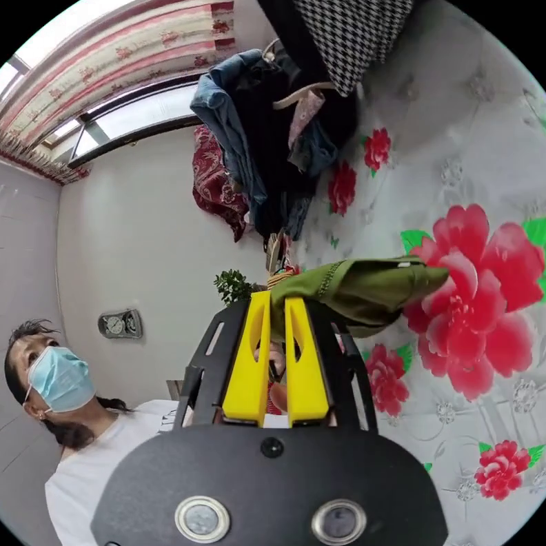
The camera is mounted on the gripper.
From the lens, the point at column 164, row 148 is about 155.0 centimeters away.
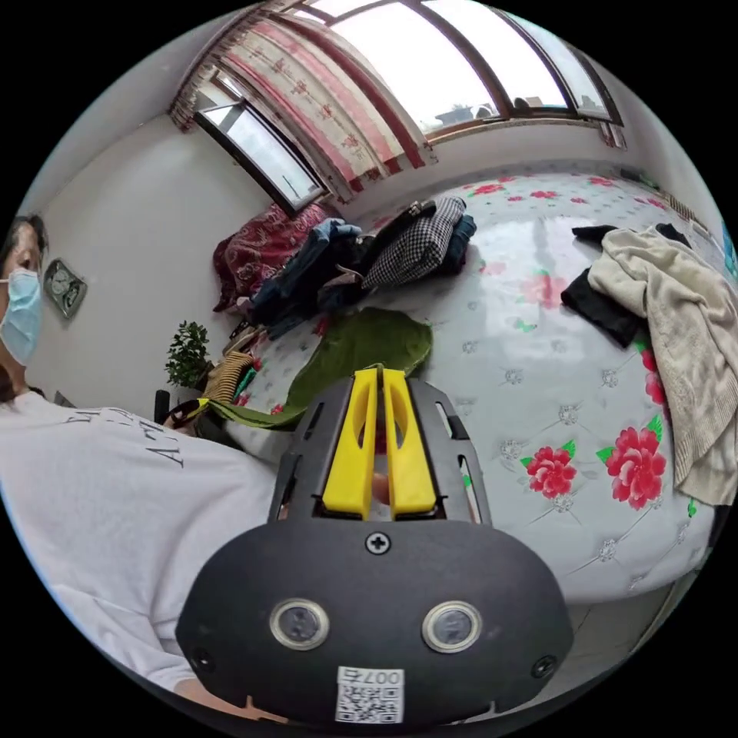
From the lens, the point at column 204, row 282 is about 137.1 centimeters away.
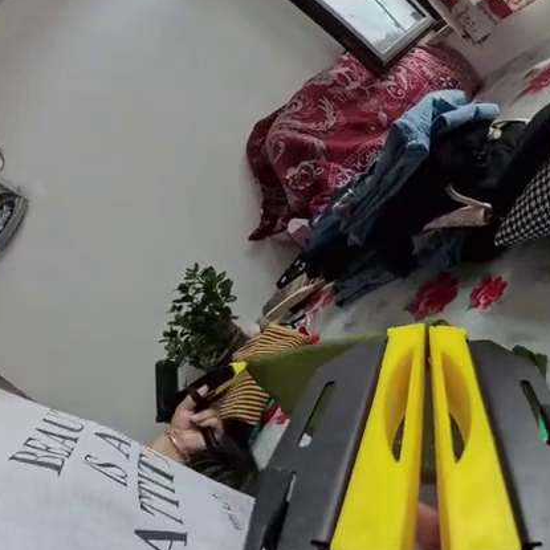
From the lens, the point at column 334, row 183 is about 150.4 centimeters away.
